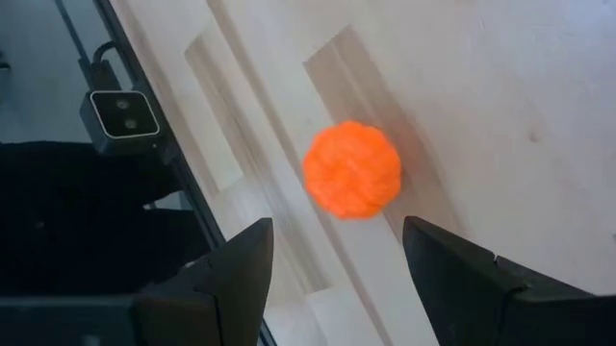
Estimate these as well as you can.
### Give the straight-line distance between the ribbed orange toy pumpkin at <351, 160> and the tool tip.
0.053 m.

